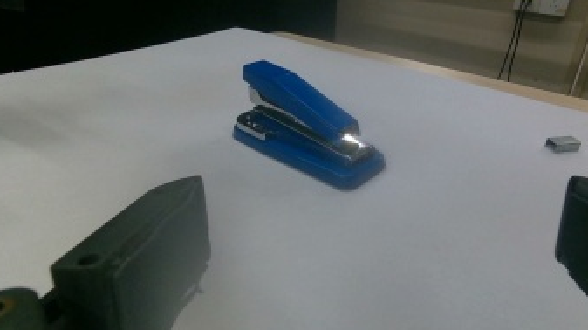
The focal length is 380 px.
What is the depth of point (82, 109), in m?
0.373
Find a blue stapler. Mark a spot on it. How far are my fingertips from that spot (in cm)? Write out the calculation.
Where the fingertips would meet: at (376, 187), depth ≈ 11.2 cm
Blue stapler: at (297, 126), depth ≈ 29.7 cm
Ahead = object depth - fingertip depth = 29.7 - 11.2 = 18.5 cm
Right of the fingertips ≈ -4.7 cm
Down from the fingertips ≈ -3.7 cm
Straight-line distance = √(ahead² + right² + down²) = √(18.5² + (-4.7)² + (-3.7)²) = 19.4 cm
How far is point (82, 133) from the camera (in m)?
0.330
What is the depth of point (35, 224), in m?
0.228
